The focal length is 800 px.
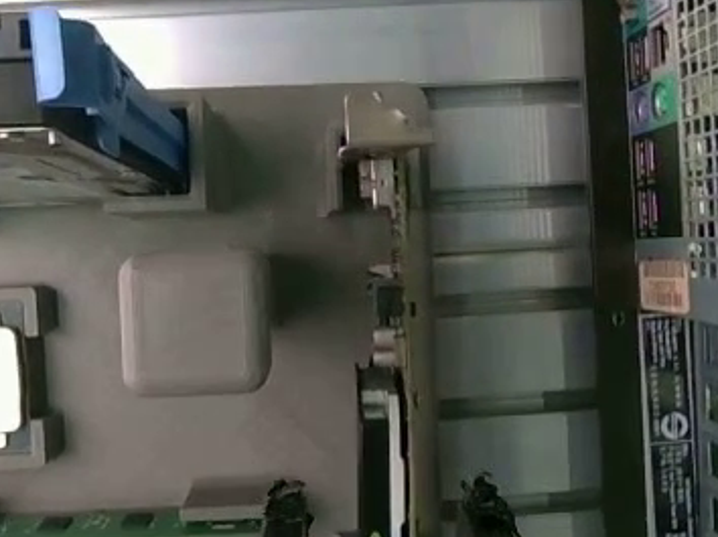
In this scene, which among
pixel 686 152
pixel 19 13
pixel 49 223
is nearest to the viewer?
pixel 19 13

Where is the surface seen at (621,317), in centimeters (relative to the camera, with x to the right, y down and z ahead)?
(9.6, 1.8, 29.4)

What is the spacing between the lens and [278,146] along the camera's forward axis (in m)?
0.298

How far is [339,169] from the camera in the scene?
262 mm

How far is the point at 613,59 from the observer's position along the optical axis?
11.40 inches

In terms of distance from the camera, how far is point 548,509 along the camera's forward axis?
31.1cm

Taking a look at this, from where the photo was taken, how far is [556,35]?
1.006ft

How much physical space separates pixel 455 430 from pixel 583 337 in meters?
0.061

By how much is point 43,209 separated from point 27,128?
0.514 ft

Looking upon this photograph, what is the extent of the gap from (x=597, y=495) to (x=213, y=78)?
0.218 meters

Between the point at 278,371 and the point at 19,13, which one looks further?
the point at 278,371

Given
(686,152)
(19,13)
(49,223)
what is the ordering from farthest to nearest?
(49,223) > (686,152) > (19,13)

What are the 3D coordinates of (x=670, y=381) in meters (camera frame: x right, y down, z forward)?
(0.115, 0.042, 0.294)

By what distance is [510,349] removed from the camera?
30.9cm

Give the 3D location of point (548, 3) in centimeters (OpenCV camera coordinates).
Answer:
(7.2, -10.1, 30.6)

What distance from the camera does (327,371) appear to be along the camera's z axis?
11.82 inches

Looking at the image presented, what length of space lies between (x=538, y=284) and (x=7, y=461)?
0.207 m

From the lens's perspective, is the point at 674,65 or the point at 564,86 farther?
the point at 564,86

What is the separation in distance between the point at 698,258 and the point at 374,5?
15.0cm

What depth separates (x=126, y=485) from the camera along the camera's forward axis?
29.6cm

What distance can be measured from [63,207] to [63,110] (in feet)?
0.492

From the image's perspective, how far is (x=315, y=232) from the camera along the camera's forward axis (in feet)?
0.982

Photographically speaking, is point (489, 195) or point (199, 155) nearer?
point (199, 155)
